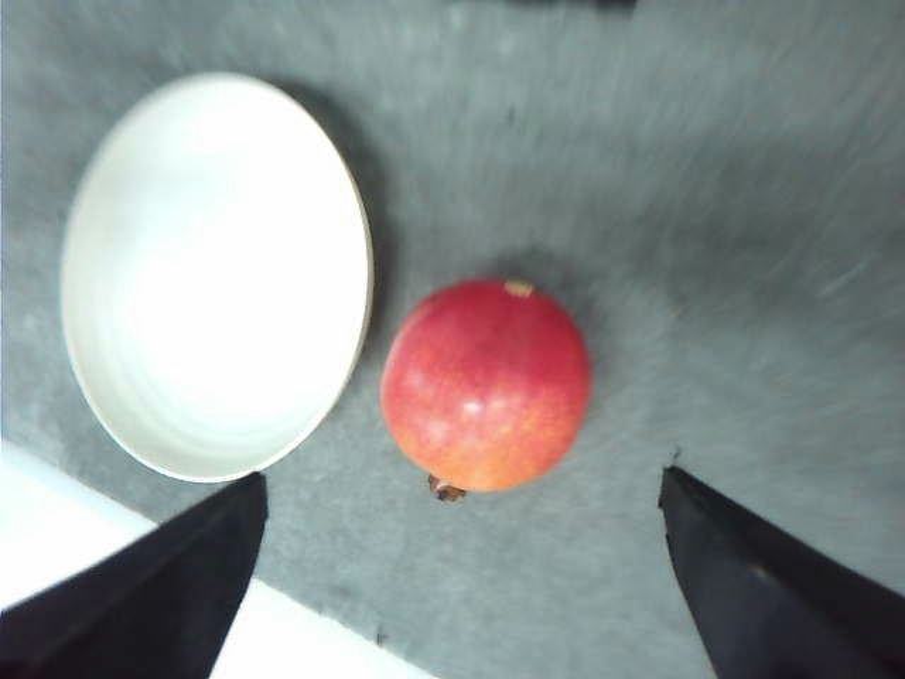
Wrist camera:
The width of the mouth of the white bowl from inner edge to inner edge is 19 cm.
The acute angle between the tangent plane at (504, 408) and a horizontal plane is 31°.
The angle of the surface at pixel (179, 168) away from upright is 67°.
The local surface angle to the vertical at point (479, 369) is 71°.
